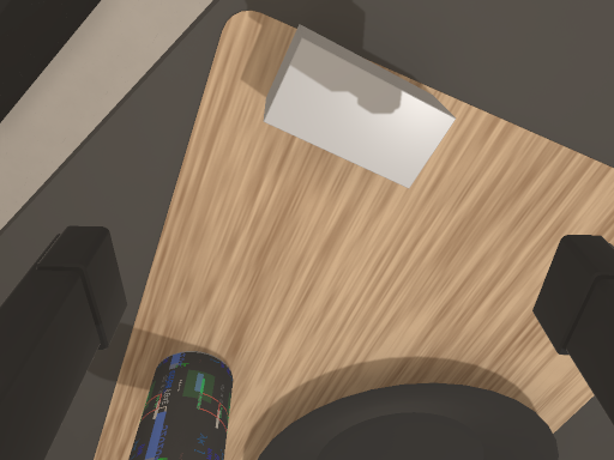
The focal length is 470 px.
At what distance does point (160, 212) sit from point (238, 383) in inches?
5.65

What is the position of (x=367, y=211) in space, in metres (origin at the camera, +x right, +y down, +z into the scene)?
(0.034, -0.010, 0.262)

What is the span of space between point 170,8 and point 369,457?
94.0 cm

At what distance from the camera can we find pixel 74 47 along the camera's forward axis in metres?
1.005

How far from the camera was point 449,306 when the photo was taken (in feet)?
0.988

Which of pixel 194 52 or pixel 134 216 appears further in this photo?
pixel 134 216

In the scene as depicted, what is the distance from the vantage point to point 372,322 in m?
0.306

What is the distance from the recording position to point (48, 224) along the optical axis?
0.259m

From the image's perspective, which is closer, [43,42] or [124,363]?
[124,363]

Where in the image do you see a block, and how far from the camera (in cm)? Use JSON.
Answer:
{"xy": [355, 109], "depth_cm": 19.4}

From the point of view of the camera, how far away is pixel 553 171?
9.98 inches

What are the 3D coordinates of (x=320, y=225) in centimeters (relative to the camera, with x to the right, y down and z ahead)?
(0.8, -0.2, 26.5)

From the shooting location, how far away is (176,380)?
28.7 centimetres

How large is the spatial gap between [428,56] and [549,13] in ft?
0.185

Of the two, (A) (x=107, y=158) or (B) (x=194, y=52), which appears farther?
(A) (x=107, y=158)

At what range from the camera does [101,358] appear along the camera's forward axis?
0.314 meters

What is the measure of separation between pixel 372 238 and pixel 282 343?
9.8 centimetres

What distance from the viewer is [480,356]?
32.7cm
